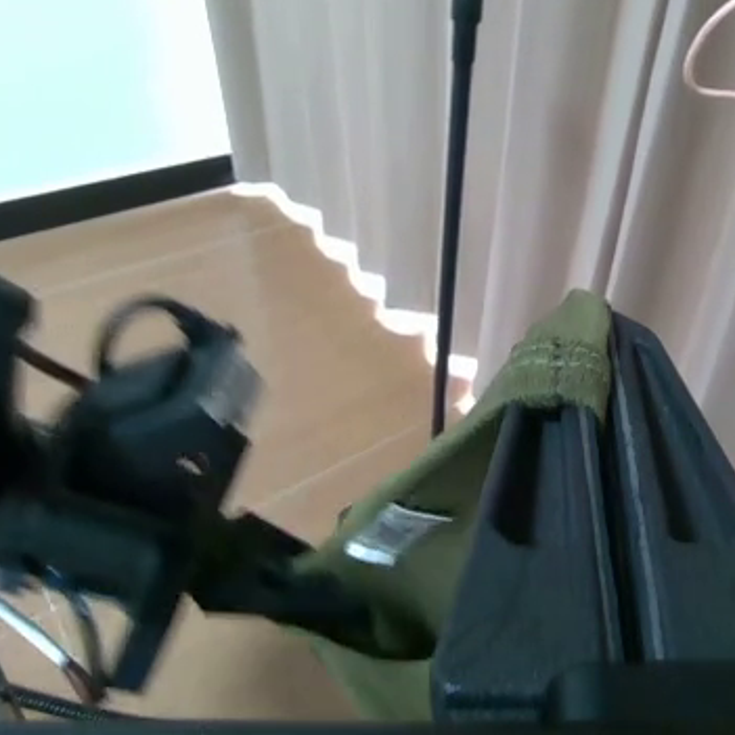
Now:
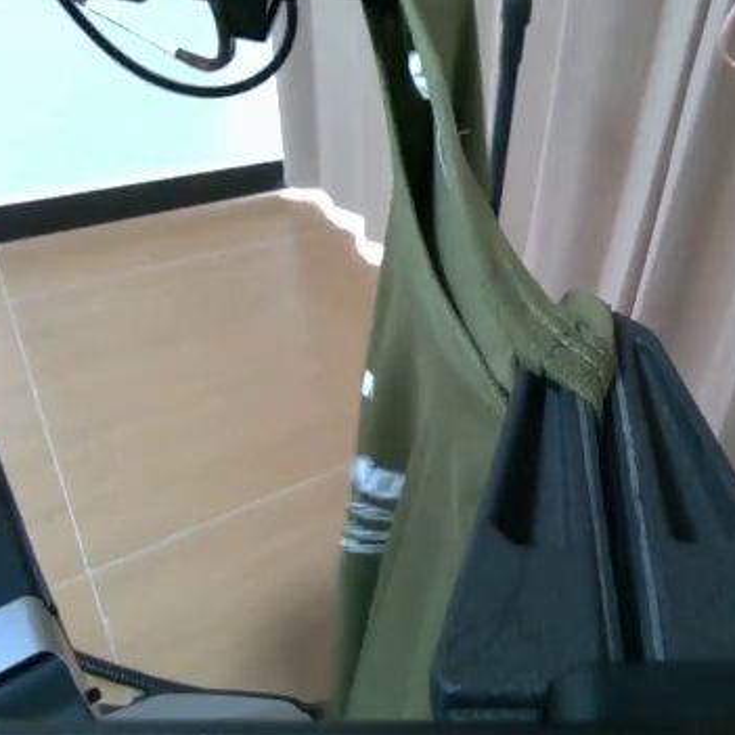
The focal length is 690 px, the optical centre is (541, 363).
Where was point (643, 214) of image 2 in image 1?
[609, 215]
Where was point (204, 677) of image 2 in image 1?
[177, 708]
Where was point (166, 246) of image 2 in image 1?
[112, 251]
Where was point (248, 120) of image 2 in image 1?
[190, 114]
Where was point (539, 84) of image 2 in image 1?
[494, 80]
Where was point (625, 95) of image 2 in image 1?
[584, 94]
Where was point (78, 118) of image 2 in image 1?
[5, 120]
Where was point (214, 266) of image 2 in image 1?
[165, 272]
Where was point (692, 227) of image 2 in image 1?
[659, 228]
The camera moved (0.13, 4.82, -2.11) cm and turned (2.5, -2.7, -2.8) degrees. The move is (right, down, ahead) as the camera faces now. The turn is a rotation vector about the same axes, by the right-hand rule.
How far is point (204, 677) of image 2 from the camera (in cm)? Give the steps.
In image 1: (177, 708)
Lens distortion: small
Corrected for the turn = (177, 708) rotated by (-2.5, 2.7, 2.8) degrees = (193, 720)
Parallax in y = 720 − 677 = 43 px
Pixels from centre = 720 − 363 = 357 px
Depth = (focal length × move down − pixels from centre × move ahead) / parallax = (690 × 4.82 − 357 × (-2.11)) / 43 = (3325.8 − (-753.27)) / 43 = 4079.07 / 43 = 94.9 cm
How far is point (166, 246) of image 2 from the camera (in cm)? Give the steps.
In image 1: (112, 251)
Lens distortion: small
Corrected for the turn = (112, 251) rotated by (-2.5, 2.7, 2.8) degrees = (163, 265)
Parallax in y = 265 − 246 = 19 px
Pixels from centre = 265 − 363 = -98 px
Depth = (focal length × move down − pixels from centre × move ahead) / parallax = (690 × 4.82 − (-98) × (-2.11)) / 19 = (3325.8 − 206.78) / 19 = 3119.02 / 19 = 164.2 cm
